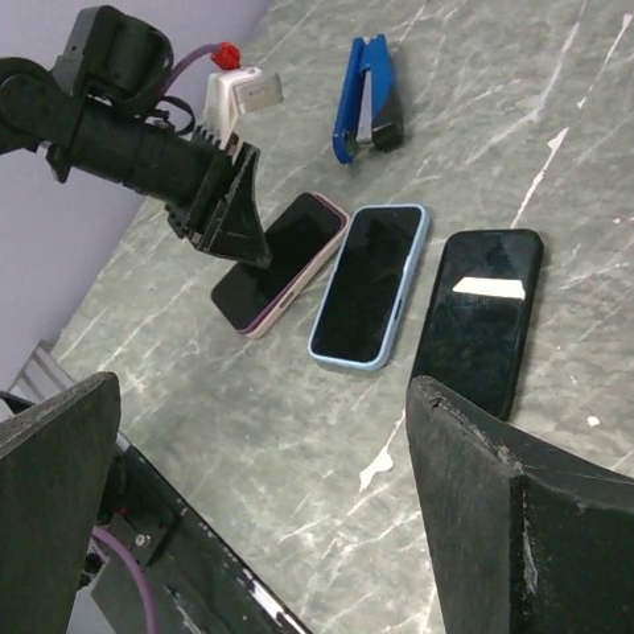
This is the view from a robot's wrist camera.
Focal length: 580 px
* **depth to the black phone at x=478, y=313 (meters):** 0.422
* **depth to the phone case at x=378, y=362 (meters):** 0.456
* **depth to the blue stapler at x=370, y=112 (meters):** 0.560
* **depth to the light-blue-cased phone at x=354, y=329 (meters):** 0.480
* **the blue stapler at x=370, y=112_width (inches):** 2.2
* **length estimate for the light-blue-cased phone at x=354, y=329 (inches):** 6.1
